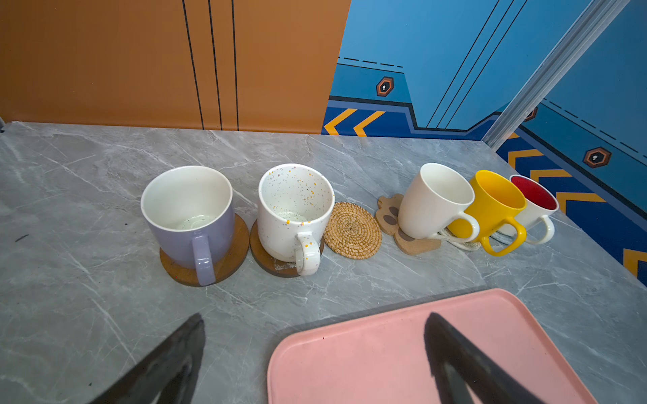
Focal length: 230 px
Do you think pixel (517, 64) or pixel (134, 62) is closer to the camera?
pixel (134, 62)
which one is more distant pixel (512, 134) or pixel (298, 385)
pixel (512, 134)
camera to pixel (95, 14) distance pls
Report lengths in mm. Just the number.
339
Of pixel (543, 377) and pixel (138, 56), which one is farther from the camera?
pixel (138, 56)
